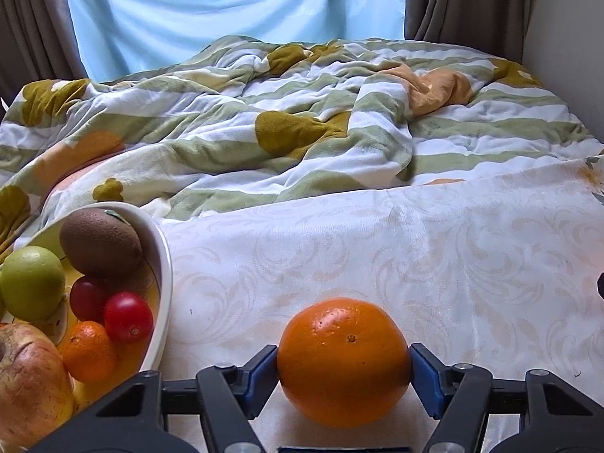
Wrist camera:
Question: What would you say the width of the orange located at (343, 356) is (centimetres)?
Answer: 5.1 centimetres

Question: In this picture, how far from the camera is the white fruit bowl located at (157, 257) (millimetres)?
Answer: 180 millimetres

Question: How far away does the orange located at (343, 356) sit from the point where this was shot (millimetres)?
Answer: 122 millimetres

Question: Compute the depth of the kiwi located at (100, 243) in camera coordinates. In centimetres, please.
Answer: 17.0 centimetres

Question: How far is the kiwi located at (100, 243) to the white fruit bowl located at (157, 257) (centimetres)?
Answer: 4.0 centimetres

